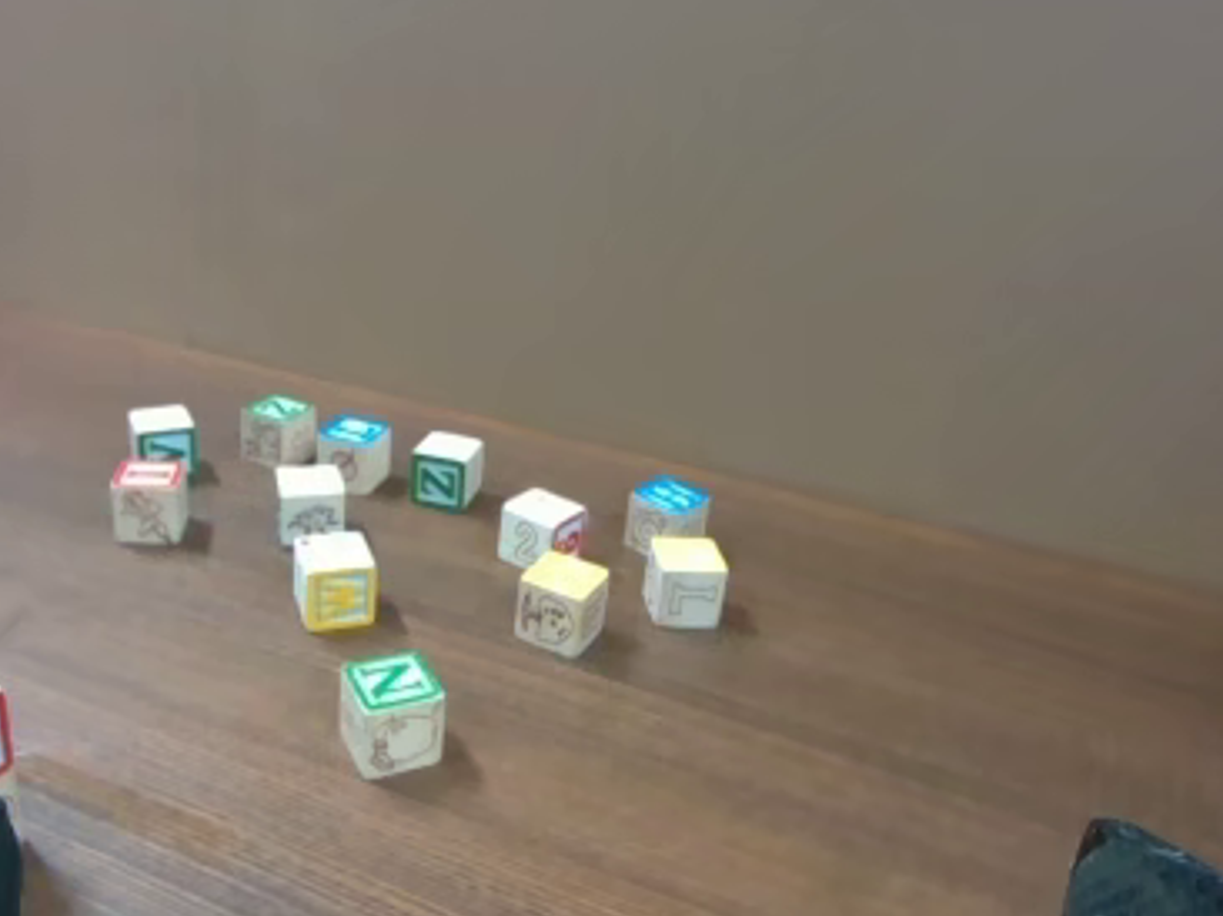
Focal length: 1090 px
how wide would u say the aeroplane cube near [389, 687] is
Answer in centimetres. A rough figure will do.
3 centimetres.
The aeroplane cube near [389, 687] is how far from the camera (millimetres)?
379 millimetres.
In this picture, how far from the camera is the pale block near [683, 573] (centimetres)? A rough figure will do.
48 centimetres.
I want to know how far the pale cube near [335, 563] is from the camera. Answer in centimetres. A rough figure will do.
45 centimetres.
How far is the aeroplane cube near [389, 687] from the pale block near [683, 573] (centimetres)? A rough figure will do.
15 centimetres.
